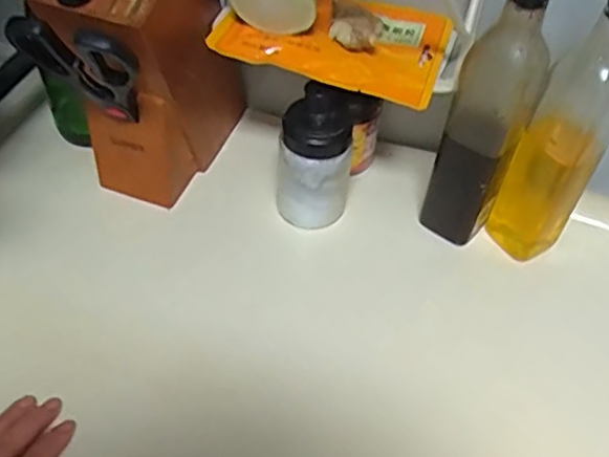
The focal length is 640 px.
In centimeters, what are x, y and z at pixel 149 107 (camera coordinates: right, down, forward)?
(-12.4, -9.7, 52.2)

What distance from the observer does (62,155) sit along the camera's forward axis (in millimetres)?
624

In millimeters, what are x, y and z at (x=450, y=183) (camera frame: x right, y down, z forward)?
(128, -39, 557)

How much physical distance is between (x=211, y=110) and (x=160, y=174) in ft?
0.263

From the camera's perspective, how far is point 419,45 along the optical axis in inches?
20.89

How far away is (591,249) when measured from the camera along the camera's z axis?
1.938 feet

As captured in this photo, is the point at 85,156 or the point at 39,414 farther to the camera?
the point at 85,156

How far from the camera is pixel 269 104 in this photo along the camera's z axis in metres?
0.705

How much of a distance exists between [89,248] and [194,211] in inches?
3.81

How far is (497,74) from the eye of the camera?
46.1cm

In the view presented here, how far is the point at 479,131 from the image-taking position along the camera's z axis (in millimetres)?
496

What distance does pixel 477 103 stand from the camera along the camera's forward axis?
1.577ft

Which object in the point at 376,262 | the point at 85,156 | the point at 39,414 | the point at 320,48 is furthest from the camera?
the point at 85,156

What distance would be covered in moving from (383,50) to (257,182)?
185 millimetres

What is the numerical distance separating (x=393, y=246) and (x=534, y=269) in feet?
0.428

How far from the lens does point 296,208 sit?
0.570 metres

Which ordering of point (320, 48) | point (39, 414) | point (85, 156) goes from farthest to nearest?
point (85, 156) → point (320, 48) → point (39, 414)

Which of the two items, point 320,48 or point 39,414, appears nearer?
point 39,414

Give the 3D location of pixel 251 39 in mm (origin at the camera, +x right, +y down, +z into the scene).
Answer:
(-42, -150, 513)

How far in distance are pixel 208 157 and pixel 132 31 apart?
198mm

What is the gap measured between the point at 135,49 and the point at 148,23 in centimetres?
2.9

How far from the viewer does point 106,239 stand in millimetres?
580

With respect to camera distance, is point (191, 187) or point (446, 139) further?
point (191, 187)
